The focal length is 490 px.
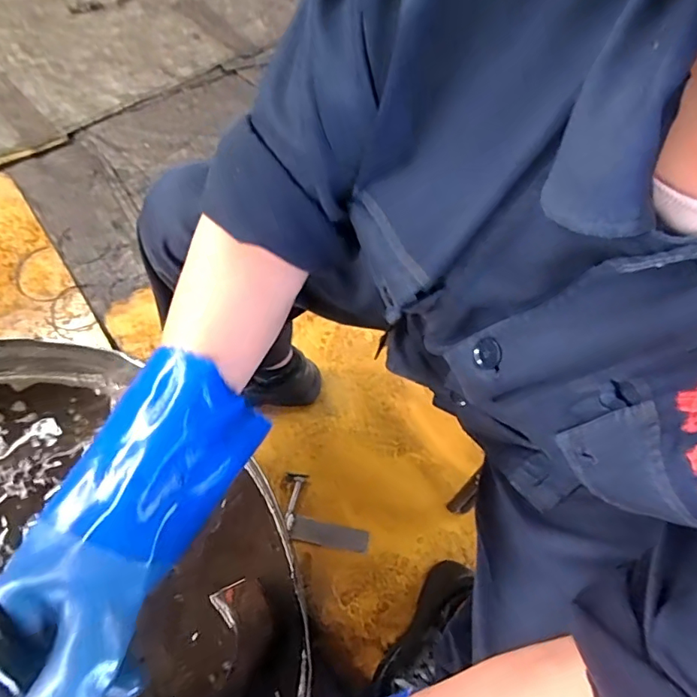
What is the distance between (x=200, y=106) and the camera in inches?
45.80

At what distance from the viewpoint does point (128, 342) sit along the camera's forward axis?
89.2 centimetres

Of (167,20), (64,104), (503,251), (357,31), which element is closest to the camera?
(357,31)

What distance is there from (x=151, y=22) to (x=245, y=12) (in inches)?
9.53

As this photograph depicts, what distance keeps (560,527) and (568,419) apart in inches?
5.50

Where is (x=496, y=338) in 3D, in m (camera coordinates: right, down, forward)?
(0.095, -0.007, 0.320)

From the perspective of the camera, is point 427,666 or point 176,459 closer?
point 176,459

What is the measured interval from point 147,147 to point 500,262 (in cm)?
105.5

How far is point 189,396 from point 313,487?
0.545 meters

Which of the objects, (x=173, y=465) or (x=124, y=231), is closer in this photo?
(x=173, y=465)

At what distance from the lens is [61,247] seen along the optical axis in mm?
996

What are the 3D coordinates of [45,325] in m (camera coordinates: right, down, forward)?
(-0.553, -0.042, 0.903)

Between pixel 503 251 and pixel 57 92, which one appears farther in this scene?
pixel 57 92

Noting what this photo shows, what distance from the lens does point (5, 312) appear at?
909 millimetres

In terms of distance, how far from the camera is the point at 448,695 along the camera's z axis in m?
0.298

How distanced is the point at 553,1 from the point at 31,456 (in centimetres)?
54.6

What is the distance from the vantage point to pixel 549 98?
0.700 ft

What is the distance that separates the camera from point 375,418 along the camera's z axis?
881 mm

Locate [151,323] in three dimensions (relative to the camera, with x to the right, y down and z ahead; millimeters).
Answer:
(-363, -46, 912)

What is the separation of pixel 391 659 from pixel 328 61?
2.427 feet

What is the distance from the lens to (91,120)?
113.0 centimetres

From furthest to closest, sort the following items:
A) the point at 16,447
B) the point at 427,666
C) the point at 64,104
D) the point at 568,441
the point at 64,104, the point at 427,666, the point at 16,447, the point at 568,441

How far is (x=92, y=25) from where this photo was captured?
126.8 cm
